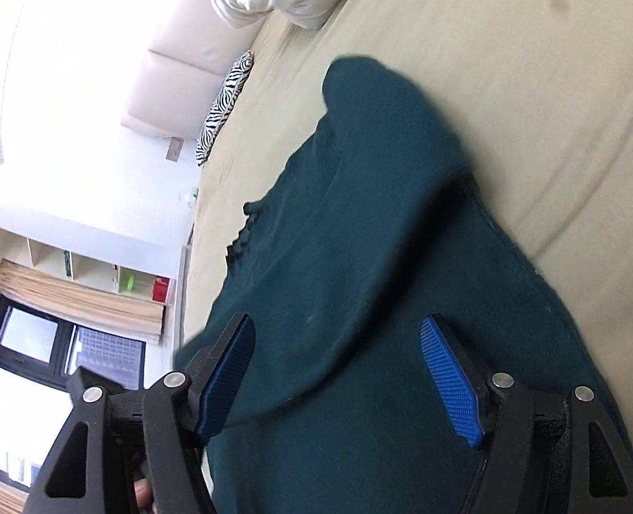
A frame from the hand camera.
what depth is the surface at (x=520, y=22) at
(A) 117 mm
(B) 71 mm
A
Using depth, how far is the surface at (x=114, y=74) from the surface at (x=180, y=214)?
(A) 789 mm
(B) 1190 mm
B
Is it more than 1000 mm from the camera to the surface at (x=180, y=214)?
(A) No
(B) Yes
B
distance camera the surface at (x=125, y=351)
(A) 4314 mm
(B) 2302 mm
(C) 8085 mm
B
